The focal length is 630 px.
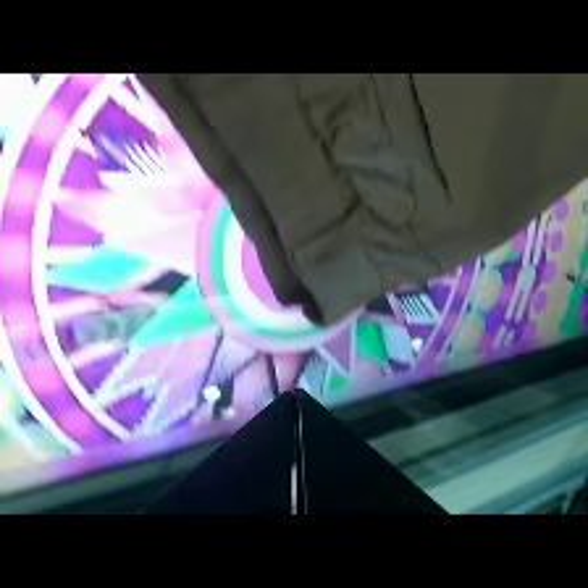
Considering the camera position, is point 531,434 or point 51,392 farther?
point 531,434

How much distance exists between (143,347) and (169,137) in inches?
4.07

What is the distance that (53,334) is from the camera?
289 millimetres

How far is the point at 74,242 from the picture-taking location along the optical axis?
28.2 cm

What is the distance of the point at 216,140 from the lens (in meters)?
0.296

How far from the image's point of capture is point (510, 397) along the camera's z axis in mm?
499

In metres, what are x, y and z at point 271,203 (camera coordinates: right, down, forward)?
(-0.002, -0.051, 0.313)

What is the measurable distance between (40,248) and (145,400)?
0.315 feet

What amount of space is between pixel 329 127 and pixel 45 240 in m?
0.143

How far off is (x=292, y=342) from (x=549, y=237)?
248 millimetres

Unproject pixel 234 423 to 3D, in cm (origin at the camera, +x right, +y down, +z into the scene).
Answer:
(-2.3, 6.8, 35.9)

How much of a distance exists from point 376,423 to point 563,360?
21.3 centimetres

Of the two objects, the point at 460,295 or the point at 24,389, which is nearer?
the point at 24,389

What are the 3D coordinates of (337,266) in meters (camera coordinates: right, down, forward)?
(0.034, -0.021, 0.341)

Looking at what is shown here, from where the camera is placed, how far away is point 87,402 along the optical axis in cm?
30.8

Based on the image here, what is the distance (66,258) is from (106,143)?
5.4cm

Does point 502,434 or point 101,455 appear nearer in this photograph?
point 101,455

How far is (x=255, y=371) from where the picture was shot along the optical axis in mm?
359

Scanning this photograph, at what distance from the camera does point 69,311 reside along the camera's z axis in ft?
0.950

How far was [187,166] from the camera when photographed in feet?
0.991

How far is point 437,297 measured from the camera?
0.431 m
